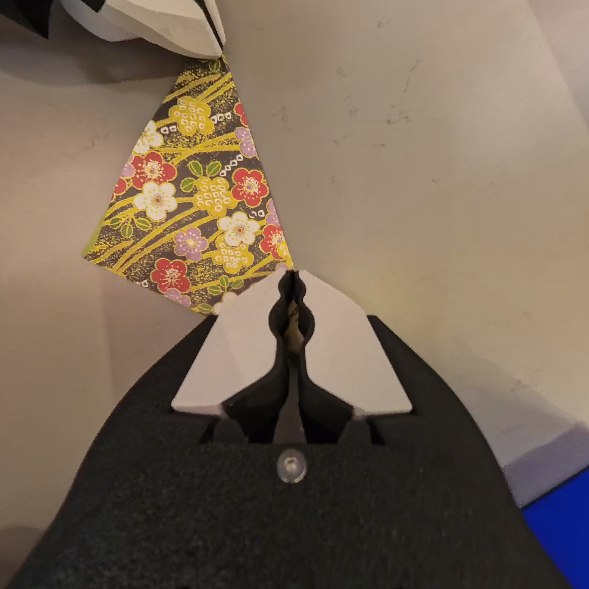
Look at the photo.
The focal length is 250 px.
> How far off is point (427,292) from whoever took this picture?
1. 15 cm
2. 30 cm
1
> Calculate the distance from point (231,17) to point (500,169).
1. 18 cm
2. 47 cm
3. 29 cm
1
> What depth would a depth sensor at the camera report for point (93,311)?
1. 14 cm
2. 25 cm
1
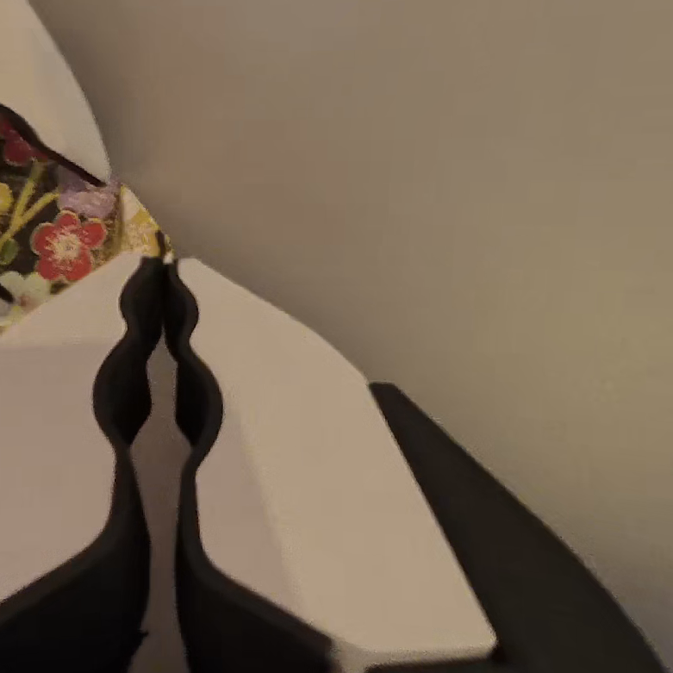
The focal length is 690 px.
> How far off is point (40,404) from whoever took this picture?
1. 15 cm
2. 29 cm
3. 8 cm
3
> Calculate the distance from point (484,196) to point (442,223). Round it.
1 cm
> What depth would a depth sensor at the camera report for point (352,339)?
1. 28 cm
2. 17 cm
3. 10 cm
2
